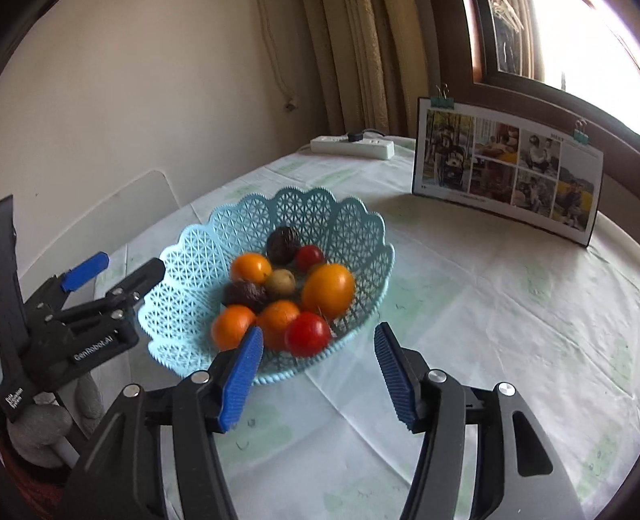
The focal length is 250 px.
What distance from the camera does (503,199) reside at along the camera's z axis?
10.24 inches

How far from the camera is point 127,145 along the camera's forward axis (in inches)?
19.39

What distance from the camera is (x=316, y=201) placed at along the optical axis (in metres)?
0.259

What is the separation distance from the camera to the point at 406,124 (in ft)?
2.182

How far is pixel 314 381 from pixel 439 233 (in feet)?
0.687

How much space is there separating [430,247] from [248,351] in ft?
0.716

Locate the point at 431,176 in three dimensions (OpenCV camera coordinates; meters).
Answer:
(0.156, -0.117, 0.308)

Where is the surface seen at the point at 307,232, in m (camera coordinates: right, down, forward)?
(-0.013, -0.030, 0.265)

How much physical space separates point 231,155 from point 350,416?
78.9cm

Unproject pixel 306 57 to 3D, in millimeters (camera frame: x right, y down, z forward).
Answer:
(-45, -714, 659)

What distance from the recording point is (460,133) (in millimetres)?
261

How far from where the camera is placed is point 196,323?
0.202 meters

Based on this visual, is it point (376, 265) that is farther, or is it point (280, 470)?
point (376, 265)

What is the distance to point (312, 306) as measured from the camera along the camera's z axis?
6.75 inches

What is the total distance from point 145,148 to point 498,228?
2.732 ft

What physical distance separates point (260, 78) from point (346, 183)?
58.2 cm

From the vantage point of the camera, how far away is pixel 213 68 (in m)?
0.531

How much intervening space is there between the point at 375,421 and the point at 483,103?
80.8 centimetres

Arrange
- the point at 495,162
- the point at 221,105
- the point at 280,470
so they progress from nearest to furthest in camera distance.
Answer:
the point at 280,470 → the point at 495,162 → the point at 221,105

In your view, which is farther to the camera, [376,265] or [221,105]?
[221,105]

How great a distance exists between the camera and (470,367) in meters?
0.145

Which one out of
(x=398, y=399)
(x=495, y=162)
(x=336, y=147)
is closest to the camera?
(x=398, y=399)

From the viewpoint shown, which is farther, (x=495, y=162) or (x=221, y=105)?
(x=221, y=105)
